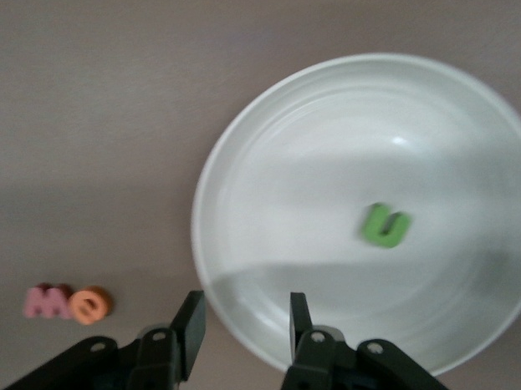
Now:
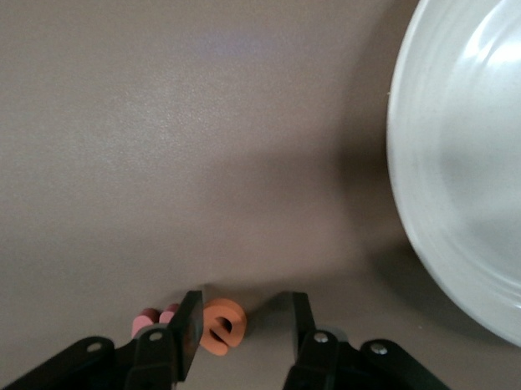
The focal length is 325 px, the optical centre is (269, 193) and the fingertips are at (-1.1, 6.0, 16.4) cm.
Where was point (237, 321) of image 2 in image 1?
[104, 303]
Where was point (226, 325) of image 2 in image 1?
[91, 304]
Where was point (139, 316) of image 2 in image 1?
[34, 288]
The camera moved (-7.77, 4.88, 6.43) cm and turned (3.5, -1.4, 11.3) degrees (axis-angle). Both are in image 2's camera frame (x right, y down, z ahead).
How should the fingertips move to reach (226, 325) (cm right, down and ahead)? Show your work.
Same point in image 1: (91, 304)
Lens distortion: small
With the camera's turn undone = (91, 304) rotated by (-3.5, 1.4, -11.3) degrees = (124, 358)
Shift in x = 124 - 226 = -102 px
Pixels from centre = 124 - 269 = -145 px
Depth = (focal length * move right - pixels from centre * move ahead) / shift = (325 * (-7.77) - (-145) * 6.43) / (-102) = (-2525.25 - (-932.35)) / (-102) = -1592.9 / (-102) = 15.6 cm
Right of the camera = (x - centre x) * depth / focal length = (226 - 269) * 15.6 / 325 = -2.1 cm
Down from the camera = (y - centre y) * depth / focal length = (325 - 193) * 15.6 / 325 = 6.3 cm
From the fingertips = (right, down, depth) - fingertips = (-2.1, 6.3, 15.6) - (-1.1, 6.0, 16.4) = (-1.0, 0.3, -0.8) cm
Would closing now pinch that exact spot? yes
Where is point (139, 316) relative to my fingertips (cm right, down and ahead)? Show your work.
Same point in image 1: (34, 288)
Lens distortion: small
With the camera's turn undone = (34, 288) rotated by (-3.5, 1.4, -11.3) degrees = (65, 352)
Shift in x = 65 - 139 = -74 px
Pixels from centre = 65 - 269 = -204 px
Depth = (focal length * move right - pixels from centre * move ahead) / shift = (325 * (-7.77) - (-204) * 6.43) / (-74) = (-2525.25 - (-1311.72)) / (-74) = -1213.53 / (-74) = 16.4 cm
Right of the camera = (x - centre x) * depth / focal length = (139 - 269) * 16.4 / 325 = -6.6 cm
Down from the camera = (y - centre y) * depth / focal length = (316 - 193) * 16.4 / 325 = 6.2 cm
From the fingertips = (right, down, depth) - fingertips = (-6.6, 6.2, 16.4) - (-1.1, 6.0, 16.4) = (-5.5, 0.2, 0.0) cm
Would closing now pinch that exact spot? no
